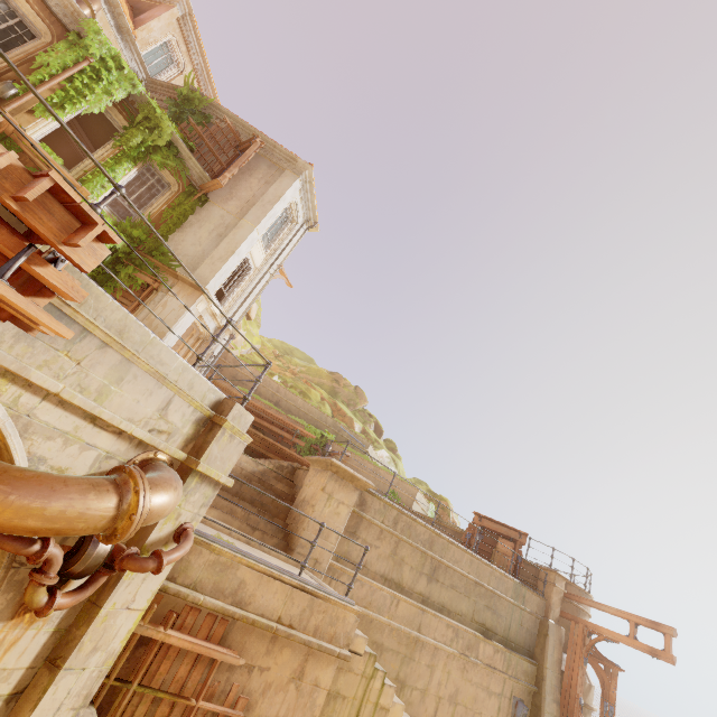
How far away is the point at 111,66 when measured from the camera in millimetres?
12203

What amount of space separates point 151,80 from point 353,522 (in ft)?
70.7

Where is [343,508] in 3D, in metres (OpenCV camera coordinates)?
(-0.40, 3.92, 9.40)

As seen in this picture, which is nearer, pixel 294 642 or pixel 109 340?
pixel 109 340

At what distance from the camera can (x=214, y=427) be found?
520 cm

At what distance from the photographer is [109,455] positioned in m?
4.09

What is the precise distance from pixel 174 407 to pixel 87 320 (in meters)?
1.51

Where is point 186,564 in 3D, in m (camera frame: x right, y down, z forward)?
(-2.60, 3.11, 5.43)

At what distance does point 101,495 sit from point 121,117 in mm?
15488

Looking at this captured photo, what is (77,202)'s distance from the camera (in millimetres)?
2582

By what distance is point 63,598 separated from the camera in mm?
3707

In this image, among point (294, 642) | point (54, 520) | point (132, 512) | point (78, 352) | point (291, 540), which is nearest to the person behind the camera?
point (54, 520)

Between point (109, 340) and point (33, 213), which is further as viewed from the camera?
point (109, 340)

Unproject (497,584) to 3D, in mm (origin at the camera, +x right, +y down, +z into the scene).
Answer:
(4967, 8038, 12766)

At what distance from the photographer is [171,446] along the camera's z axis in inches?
184

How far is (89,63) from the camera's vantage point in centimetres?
1174

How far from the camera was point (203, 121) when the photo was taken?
1530cm

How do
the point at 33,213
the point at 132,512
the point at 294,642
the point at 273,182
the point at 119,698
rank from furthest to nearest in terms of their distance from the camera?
1. the point at 273,182
2. the point at 294,642
3. the point at 119,698
4. the point at 132,512
5. the point at 33,213

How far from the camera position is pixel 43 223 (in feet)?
8.64

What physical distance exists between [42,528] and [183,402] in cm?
202

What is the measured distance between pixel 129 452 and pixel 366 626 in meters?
8.63

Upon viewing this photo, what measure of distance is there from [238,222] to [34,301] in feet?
45.9

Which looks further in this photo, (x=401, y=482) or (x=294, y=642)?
(x=401, y=482)
